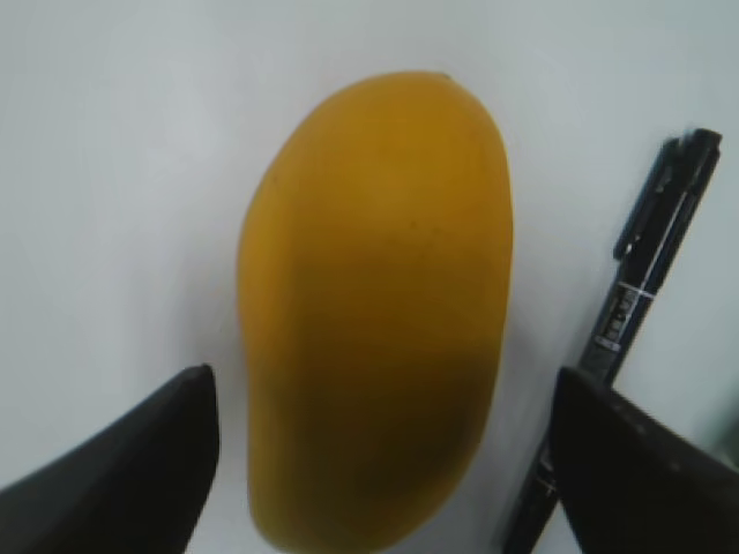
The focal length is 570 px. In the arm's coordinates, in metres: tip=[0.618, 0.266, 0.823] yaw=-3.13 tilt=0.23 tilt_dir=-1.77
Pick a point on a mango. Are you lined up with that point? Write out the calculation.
Mango: at (375, 305)
Where the gripper would land: (380, 407)
Offset right in the image ≈ -0.002 m
Offset up in the image ≈ 0.024 m
Image right, in the arm's axes = (cos(yaw), sin(yaw)) = (cos(-3.13), sin(-3.13)) = (-1.000, -0.012)
Image up, in the arm's axes = (-sin(yaw), cos(yaw)) = (0.012, -1.000)
Move = offset right * image right + offset up * image up = -0.002 * (-1.000, -0.012) + 0.024 * (0.012, -1.000) = (0.002, -0.024) m
Goal = tip + move = (0.618, 0.266) + (0.002, -0.024) = (0.620, 0.242) m
Distance to move = sqrt(0.002^2 + (-0.024)^2) = 0.024 m
Lined up (within 0.02 m)? 0.024 >= 0.02, so no
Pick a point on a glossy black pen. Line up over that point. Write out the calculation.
Glossy black pen: at (629, 317)
Where the gripper would land: (380, 407)
Offset right in the image ≈ 0.072 m
Offset up in the image ≈ 0.009 m
Image right, in the arm's axes = (cos(yaw), sin(yaw)) = (cos(-3.13), sin(-3.13)) = (-1.000, -0.012)
Image up, in the arm's axes = (-sin(yaw), cos(yaw)) = (0.012, -1.000)
Move = offset right * image right + offset up * image up = 0.072 * (-1.000, -0.012) + 0.009 * (0.012, -1.000) = (-0.072, -0.010) m
Goal = tip + move = (0.618, 0.266) + (-0.072, -0.010) = (0.546, 0.256) m
Distance to move = sqrt((-0.072)^2 + (-0.010)^2) = 0.073 m
Lined up to begin with (within 0.02 m)? 0.073 >= 0.02, so no
